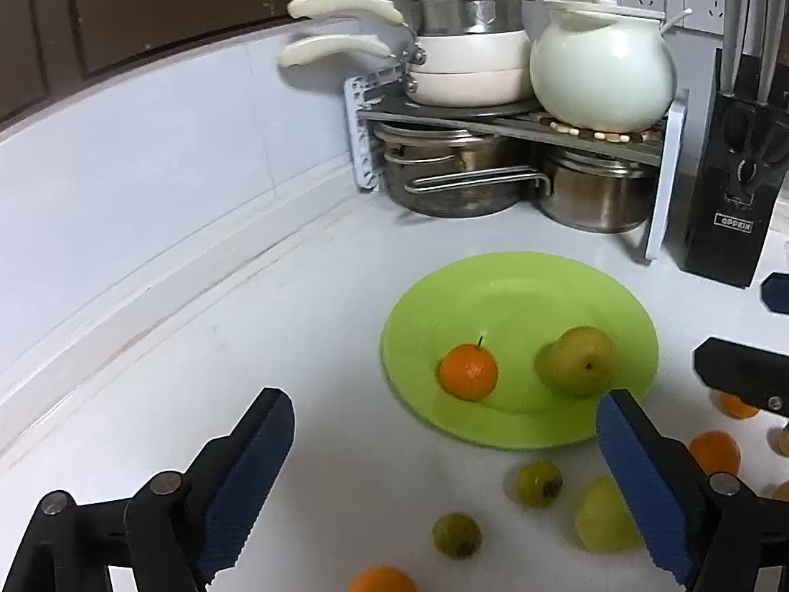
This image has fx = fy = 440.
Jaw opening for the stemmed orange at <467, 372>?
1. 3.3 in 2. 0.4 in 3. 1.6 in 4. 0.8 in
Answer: 3
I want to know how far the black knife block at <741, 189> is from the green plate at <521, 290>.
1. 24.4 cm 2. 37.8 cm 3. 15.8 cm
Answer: 1
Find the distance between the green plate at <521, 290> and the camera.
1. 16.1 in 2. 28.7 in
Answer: 1
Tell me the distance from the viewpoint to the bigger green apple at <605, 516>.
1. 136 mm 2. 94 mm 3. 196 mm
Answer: 3
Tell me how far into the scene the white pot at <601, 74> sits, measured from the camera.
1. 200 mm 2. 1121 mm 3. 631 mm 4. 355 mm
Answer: 4
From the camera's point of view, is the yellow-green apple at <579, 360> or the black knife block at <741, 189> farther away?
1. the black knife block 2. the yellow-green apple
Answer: 1
